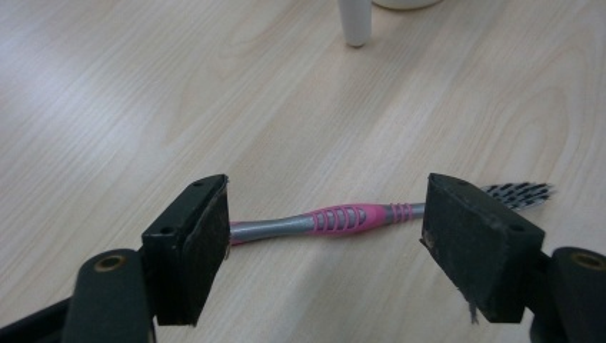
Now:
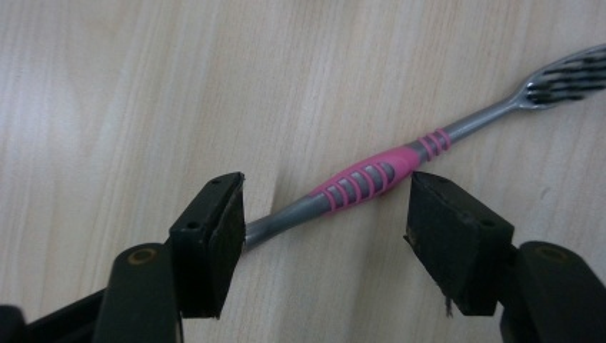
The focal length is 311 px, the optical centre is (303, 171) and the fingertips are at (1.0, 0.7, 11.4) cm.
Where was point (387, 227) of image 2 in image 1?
[349, 263]
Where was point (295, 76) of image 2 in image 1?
[325, 141]
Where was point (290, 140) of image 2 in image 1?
[305, 180]
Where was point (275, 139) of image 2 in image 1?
[295, 176]
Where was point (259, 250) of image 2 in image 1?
[248, 253]
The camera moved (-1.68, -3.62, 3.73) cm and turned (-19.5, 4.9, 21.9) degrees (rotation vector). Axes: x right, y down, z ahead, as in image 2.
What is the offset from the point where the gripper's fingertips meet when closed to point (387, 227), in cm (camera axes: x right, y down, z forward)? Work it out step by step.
Match in image 1: (349, 263)
Lens distortion: small
Corrected for the turn = (349, 263) rotated by (19.5, -4.9, -21.9) degrees = (331, 139)
Disparity in y = 139 − 227 = -88 px
Pixels from centre = 139 − 171 = -32 px
Depth = (focal length × move down − pixels from centre × move ahead) / disparity = (311 × (-3.62) − (-32) × 3.73) / (-88) = (-1125.82 − (-119.36)) / (-88) = -1006.46 / (-88) = 11.4 cm
Right of the camera = (x − centre x) × depth / focal length = (387 − 303) × 11.4 / 311 = 3.1 cm
Down from the camera = (y − centre y) × depth / focal length = (227 − 171) × 11.4 / 311 = 2.1 cm
Offset = (right, down, depth) − fingertips = (3.1, 2.1, 11.4) − (1.0, 0.7, 11.4) = (2.1, 1.4, 0.0) cm
Between the fingers? maybe
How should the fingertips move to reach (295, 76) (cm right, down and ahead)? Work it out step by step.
Match in image 1: (325, 141)
Lens distortion: small
Corrected for the turn = (325, 141) rotated by (19.5, -4.9, -21.9) degrees = (264, 27)
Disparity in y = 27 − 76 = -49 px
Pixels from centre = 27 − 171 = -144 px
Depth = (focal length × move down − pixels from centre × move ahead) / disparity = (311 × (-3.62) − (-144) × 3.73) / (-49) = (-1125.82 − (-537.12)) / (-49) = -588.7 / (-49) = 12.0 cm
Right of the camera = (x − centre x) × depth / focal length = (295 − 303) × 12.0 / 311 = -0.3 cm
Down from the camera = (y − centre y) × depth / focal length = (76 − 171) × 12.0 / 311 = -3.7 cm
Offset = (right, down, depth) − fingertips = (-0.3, -3.7, 12.0) − (1.0, 0.7, 11.4) = (-1.3, -4.4, 0.6) cm
Between the fingers? no
